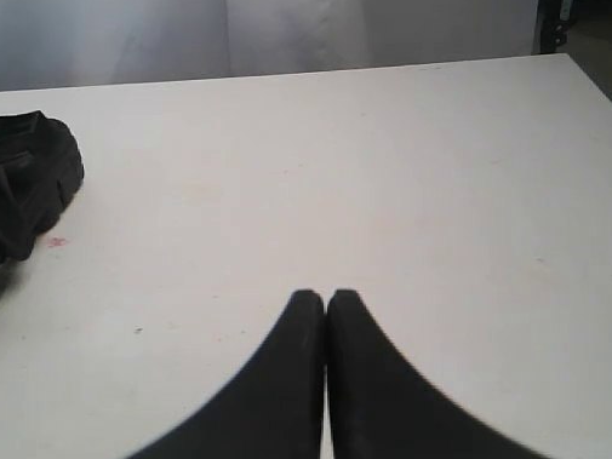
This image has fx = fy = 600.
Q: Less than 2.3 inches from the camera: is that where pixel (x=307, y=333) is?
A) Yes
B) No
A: B
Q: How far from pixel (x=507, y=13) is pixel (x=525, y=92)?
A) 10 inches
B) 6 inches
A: A
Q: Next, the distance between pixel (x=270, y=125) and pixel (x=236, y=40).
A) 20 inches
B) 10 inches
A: B
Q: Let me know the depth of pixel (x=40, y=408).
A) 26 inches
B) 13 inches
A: B
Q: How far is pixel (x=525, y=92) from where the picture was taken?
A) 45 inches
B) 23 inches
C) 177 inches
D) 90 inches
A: B
